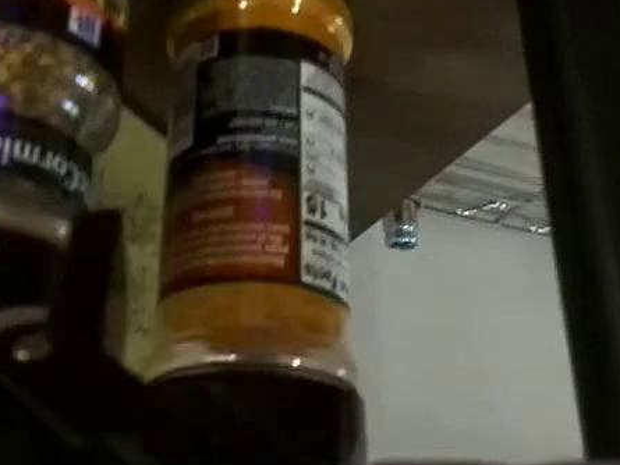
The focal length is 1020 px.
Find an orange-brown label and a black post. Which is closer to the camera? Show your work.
Orange-brown label: pixel (251, 178), depth ≈ 26.5 cm
Black post: pixel (595, 166), depth ≈ 24.1 cm
Comparison: 24.1 < 26.5
Closer: black post
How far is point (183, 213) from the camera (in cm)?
27.2
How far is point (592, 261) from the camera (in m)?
0.23
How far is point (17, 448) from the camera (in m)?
0.11
